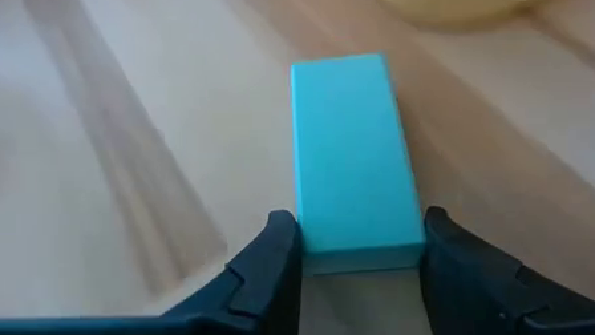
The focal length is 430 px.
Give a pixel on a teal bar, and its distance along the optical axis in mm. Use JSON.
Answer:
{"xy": [348, 166], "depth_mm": 111}

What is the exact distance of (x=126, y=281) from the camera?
11.2 cm

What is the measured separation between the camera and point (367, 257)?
10.2cm

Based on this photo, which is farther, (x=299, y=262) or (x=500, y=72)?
(x=500, y=72)

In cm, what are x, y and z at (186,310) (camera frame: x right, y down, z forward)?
(-1.6, 2.0, 6.2)

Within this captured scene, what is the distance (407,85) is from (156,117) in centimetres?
8.2

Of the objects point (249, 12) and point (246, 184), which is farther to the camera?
point (249, 12)

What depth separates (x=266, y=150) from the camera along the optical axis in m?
0.129

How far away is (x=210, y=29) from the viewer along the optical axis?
163mm

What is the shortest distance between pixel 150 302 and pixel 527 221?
0.097 meters

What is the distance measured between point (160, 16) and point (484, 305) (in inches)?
6.11

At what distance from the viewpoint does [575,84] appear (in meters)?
0.129

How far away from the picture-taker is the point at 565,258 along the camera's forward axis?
0.101m

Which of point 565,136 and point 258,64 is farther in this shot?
point 258,64

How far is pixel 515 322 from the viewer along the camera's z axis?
59 millimetres

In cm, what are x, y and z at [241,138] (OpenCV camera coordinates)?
(-1.7, -0.9, 13.3)

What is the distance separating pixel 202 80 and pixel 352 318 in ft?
0.303

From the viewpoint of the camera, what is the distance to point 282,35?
0.514 ft
